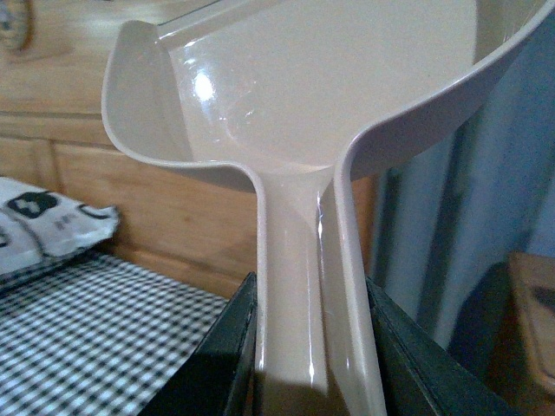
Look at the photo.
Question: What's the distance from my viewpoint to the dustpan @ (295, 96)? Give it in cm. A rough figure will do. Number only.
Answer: 20

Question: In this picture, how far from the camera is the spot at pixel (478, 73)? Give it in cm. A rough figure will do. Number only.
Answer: 10

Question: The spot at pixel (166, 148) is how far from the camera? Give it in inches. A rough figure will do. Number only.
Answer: 8

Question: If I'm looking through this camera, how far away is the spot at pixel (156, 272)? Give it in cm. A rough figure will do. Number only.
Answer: 76

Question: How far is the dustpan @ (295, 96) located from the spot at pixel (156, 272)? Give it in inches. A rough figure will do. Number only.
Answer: 26

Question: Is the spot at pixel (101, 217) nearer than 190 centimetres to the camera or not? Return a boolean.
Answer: true

